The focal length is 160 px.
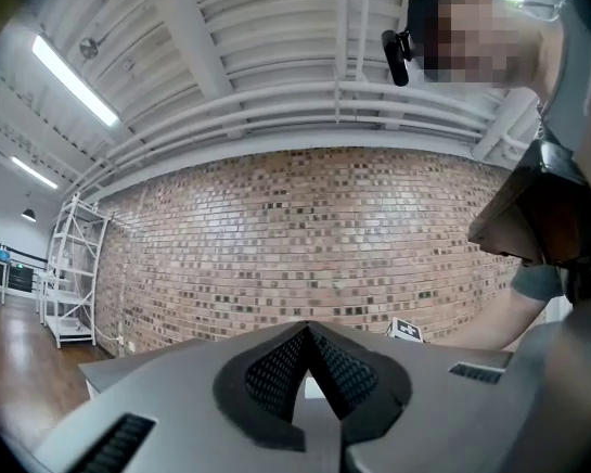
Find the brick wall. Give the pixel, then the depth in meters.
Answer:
(287, 230), 1.213 meters

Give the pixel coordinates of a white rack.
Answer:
[65,275]

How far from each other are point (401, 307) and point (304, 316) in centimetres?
66.8

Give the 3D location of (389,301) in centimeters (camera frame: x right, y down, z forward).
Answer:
(62.8, 44.1, 95.7)

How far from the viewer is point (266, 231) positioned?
123.9 centimetres

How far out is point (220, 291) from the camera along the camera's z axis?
3.804ft

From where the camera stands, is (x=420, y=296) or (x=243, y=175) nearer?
(x=420, y=296)

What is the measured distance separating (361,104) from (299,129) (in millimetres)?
656

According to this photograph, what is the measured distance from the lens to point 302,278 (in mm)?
1097

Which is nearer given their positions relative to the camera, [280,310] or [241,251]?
[280,310]

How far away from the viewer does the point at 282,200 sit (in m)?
1.296

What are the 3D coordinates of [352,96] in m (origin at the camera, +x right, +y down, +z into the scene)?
(0.497, -1.277, 1.146)

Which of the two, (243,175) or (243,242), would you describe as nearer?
(243,242)

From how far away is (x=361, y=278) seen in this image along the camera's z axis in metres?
1.032

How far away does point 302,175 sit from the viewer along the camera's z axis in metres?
1.340

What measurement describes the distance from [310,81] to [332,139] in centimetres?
55.0

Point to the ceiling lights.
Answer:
(76, 81)

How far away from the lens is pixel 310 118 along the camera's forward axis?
1317mm

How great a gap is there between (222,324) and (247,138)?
175.4 cm

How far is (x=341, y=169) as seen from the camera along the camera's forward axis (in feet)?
4.276
